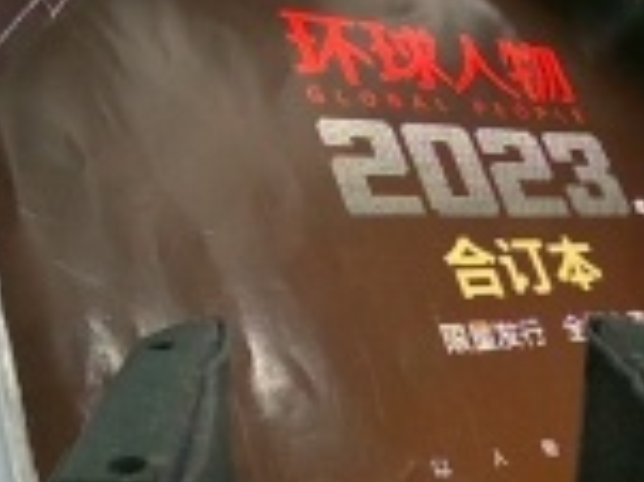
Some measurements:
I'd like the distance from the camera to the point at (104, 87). Somewhere near 6.4 in.
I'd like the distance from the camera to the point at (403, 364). Somewhere near 6.4 in.
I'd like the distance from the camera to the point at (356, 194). Somewhere near 7.0 in.
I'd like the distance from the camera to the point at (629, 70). Somewhere near 9.8 in.
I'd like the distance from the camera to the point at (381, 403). Somewhere near 6.1 in.
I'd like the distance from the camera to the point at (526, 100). Somewhere near 8.7 in.
